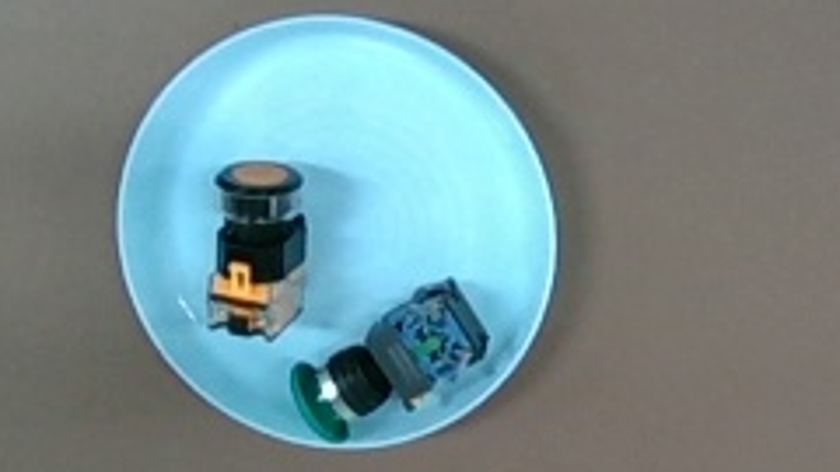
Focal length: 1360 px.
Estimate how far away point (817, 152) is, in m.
0.562
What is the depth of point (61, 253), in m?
0.592
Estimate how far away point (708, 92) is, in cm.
56.1
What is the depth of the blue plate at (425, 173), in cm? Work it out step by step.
Real size ≈ 18.4 cm
Edge pixels: (120, 230), (554, 230)
Apparent size = 554 - 120 = 434 px
Depth = focal length * real size / apparent size = 1360 * 18.4 / 434 = 57.7 cm
